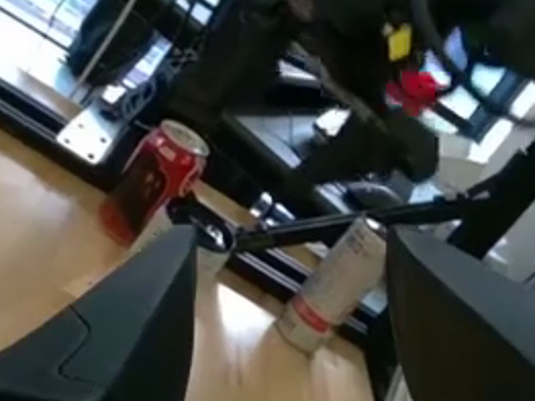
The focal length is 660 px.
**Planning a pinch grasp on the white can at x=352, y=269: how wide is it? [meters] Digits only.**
0.051

